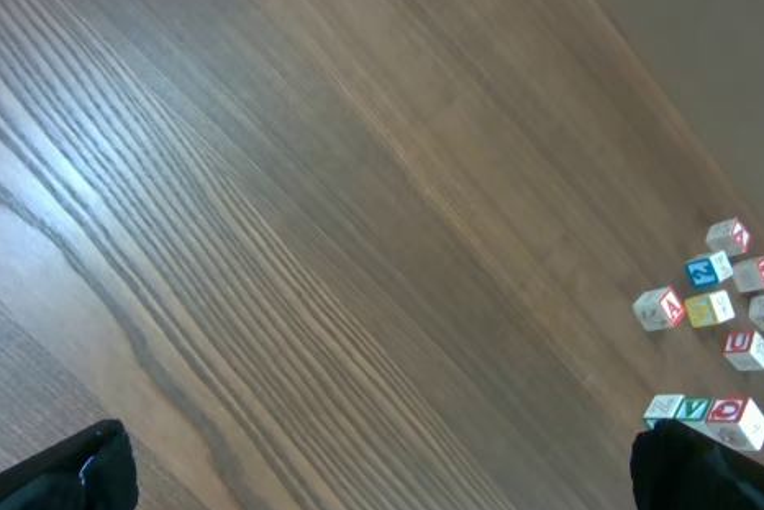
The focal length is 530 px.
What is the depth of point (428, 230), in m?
0.43
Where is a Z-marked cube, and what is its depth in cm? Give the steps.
Location: (659, 310)
Opposite edges: (636, 314), (682, 304)
Apparent span = √((682 − 636)² + (314 − 304)²) = 47 px
Real span ≈ 4.3 cm
Depth = focal length × real span ÷ apparent span = 530 × 4.3 ÷ 47 = 48.5 cm
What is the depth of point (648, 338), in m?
0.52
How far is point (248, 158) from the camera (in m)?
0.38
